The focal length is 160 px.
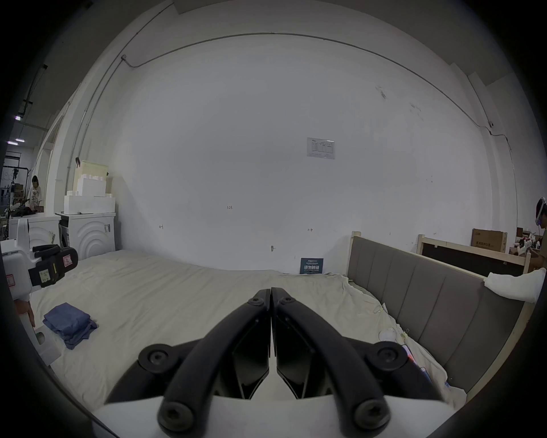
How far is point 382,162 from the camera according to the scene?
1.14m

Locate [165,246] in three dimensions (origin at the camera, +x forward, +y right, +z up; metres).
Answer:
(1.197, -0.948, -0.232)

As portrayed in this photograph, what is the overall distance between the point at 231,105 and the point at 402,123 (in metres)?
1.68

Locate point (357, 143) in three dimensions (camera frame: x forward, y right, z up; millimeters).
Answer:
(1141, 695, 629)

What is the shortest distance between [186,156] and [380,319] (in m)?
1.65

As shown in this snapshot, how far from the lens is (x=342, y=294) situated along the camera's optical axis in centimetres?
76.5

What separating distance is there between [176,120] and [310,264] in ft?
5.70

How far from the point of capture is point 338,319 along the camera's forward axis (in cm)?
55.7

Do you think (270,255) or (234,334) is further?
(270,255)

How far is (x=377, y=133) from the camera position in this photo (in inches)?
44.38

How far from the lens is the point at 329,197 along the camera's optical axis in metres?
1.17

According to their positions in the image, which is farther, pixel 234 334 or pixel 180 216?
pixel 180 216

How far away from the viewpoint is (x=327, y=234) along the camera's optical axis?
1177 millimetres

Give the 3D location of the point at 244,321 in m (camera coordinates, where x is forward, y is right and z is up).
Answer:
(0.061, -0.013, -0.044)

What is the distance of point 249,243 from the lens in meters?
1.19

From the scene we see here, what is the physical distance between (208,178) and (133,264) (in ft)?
2.87

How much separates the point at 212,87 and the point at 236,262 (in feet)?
5.28

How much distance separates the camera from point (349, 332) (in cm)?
46.7

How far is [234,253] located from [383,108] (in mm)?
1939

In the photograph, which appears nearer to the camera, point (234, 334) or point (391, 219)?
point (234, 334)

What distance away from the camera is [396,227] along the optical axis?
1.16 metres
